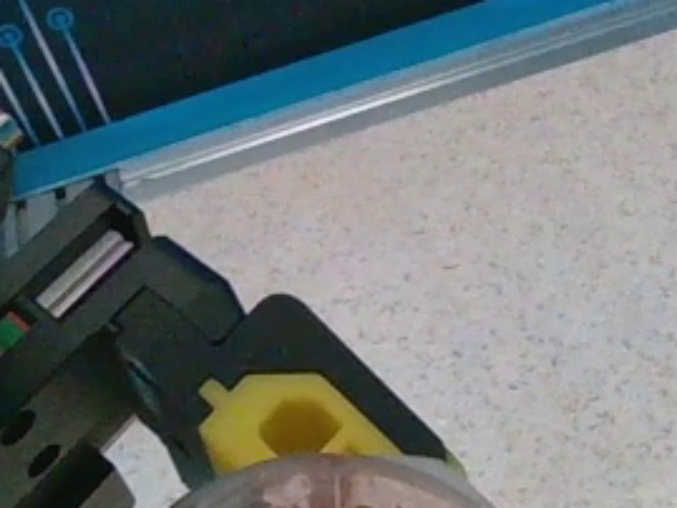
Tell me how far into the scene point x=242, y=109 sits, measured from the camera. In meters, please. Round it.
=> roughly 0.72m
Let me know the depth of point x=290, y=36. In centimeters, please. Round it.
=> roughly 71cm
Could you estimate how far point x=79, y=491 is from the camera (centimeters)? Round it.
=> roughly 18cm
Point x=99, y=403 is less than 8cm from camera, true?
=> no
